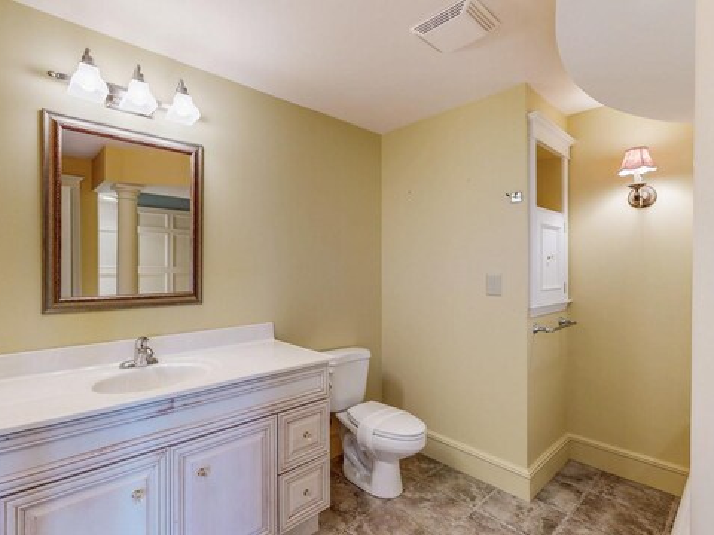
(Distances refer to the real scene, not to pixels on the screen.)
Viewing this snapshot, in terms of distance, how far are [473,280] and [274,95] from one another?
1.67 meters

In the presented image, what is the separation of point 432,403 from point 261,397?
145 cm

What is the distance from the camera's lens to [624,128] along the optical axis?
2.47 metres

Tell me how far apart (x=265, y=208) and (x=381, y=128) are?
118cm

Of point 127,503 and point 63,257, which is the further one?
point 63,257

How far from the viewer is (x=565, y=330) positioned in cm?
268

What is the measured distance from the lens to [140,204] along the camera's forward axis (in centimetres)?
169

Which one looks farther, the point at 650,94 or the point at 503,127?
the point at 503,127

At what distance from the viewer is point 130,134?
1622 mm

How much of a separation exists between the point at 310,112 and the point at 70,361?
1.92 meters

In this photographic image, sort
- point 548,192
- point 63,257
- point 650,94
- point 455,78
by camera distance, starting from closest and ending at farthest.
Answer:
point 63,257, point 650,94, point 455,78, point 548,192

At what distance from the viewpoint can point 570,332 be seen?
270 centimetres

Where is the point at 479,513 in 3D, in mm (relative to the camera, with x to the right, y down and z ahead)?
(633, 1299, 2016)

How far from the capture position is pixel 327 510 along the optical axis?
6.42 feet

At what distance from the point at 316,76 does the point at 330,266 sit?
1.16 meters

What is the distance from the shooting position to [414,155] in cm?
269

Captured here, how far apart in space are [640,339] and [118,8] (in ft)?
10.6

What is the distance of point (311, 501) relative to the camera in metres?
1.70

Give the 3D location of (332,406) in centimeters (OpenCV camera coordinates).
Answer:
(-16, 86, 228)

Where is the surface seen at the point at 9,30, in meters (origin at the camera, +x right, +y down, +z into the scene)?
(-1.37, -0.94, 1.32)

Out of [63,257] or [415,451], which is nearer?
[63,257]

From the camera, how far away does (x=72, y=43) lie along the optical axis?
57.8 inches

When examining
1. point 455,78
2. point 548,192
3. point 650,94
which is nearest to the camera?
point 650,94
